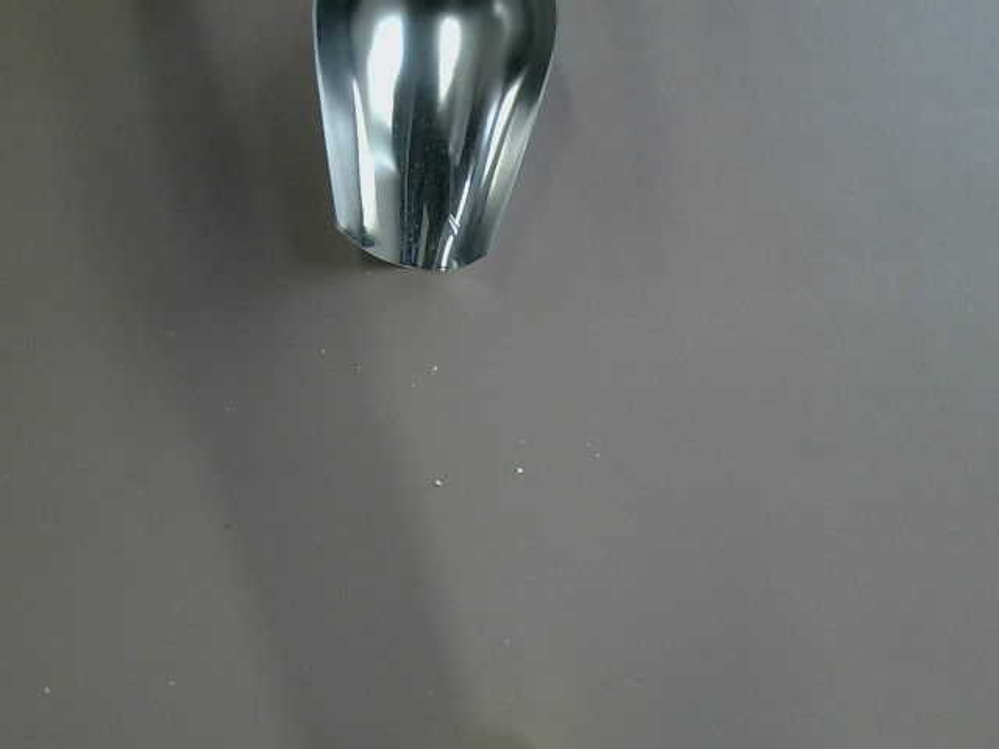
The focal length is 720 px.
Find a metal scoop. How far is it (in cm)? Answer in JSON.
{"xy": [431, 85], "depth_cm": 30.4}
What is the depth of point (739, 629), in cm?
35.5
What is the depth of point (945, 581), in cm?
34.9
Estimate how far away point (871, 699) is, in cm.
35.8
